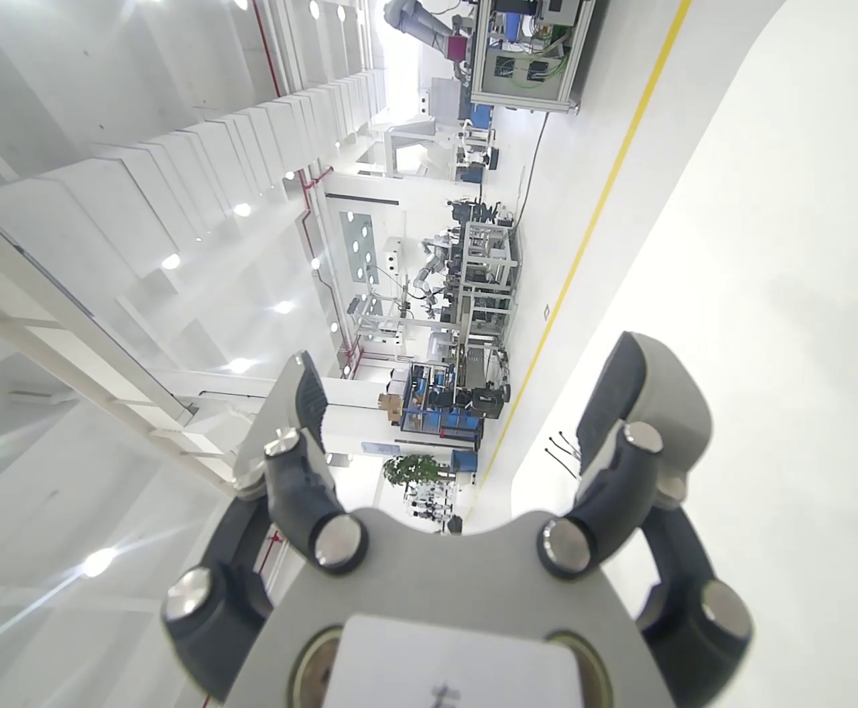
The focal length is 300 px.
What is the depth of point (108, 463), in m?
3.753
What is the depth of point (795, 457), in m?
0.185
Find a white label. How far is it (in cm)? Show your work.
Pixel: (389, 662)
Endpoints: (335, 661), (575, 661)
Size in pixels = 575 - 335 = 240 px
Physical size ≈ 3.7 cm
Depth = focal length · physical size / size in pixels = 300 · 3.7 / 240 = 4.6 cm
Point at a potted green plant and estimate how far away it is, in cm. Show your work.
Pixel: (406, 468)
Endpoints: (384, 473), (440, 464)
Size in pixels = √((440 - 384)² + (473 - 464)²) = 57 px
Physical size ≈ 111.5 cm
Depth = focal length · physical size / size in pixels = 300 · 111.5 / 57 = 586.8 cm
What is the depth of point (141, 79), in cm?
295.2
